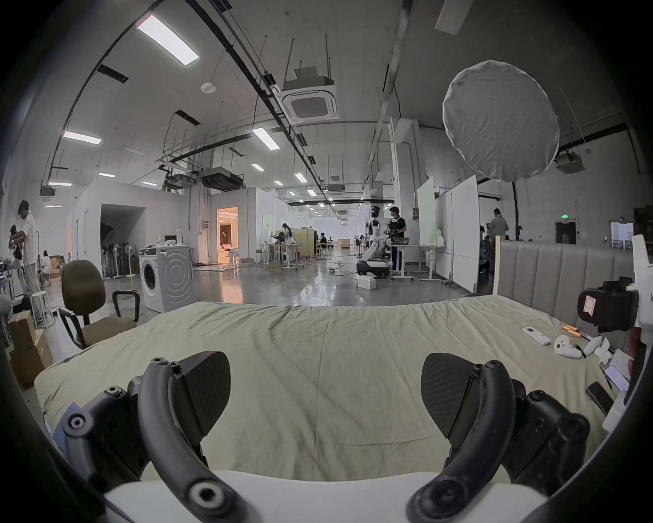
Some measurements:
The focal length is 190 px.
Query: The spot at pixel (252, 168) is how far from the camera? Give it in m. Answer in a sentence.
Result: Measured from the camera, the spot at pixel (252, 168) is 7.28 m away.
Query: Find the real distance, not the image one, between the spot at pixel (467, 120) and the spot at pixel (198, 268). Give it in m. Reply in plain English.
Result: Straight-line distance, the spot at pixel (467, 120) to the spot at pixel (198, 268): 7.46 m.
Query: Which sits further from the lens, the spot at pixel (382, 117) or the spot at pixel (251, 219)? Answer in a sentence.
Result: Comparing the spot at pixel (382, 117) and the spot at pixel (251, 219), the more distant object is the spot at pixel (251, 219).
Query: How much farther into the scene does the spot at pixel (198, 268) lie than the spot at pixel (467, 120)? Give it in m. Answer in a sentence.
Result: The depth gap between the spot at pixel (467, 120) and the farther spot at pixel (198, 268) is 5.06 m.
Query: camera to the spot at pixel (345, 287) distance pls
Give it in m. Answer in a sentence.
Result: From the viewpoint of this photo, the spot at pixel (345, 287) is 3.47 m away.
